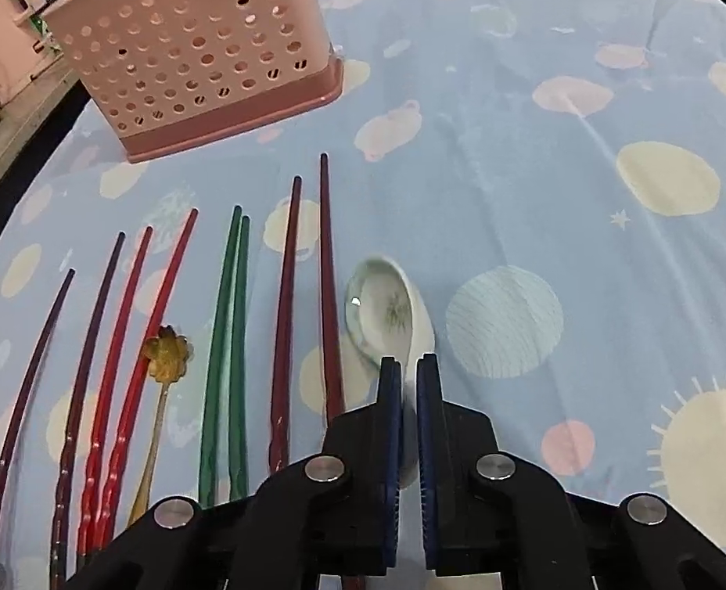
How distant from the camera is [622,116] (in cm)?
22.7

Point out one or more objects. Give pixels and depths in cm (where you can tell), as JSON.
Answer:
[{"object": "maroon chopsticks", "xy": [329, 297], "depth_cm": 21.8}, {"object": "basket", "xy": [196, 48], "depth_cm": 27.8}, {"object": "white ceramic spoon", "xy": [388, 311]}]

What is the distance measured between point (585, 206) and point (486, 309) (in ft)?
0.23

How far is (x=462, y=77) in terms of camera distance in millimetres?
286

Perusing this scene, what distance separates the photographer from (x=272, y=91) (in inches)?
12.23

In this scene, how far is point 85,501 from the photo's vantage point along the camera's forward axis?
19.6 centimetres

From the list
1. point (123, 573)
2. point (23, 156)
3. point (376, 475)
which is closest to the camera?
point (123, 573)

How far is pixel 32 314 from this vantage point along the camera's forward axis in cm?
29.2

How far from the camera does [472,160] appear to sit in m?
0.24

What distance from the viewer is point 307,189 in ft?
0.88

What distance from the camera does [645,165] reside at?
0.20m

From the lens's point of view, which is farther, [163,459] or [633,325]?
[163,459]

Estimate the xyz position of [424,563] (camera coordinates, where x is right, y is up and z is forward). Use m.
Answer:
(0.019, -0.092, 0.148)

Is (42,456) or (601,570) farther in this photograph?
(42,456)

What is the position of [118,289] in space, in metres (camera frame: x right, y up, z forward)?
(-0.151, 0.000, 0.273)

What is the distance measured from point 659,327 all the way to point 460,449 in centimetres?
12.5

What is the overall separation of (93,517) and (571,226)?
264mm

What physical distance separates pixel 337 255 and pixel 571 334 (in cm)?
11.4
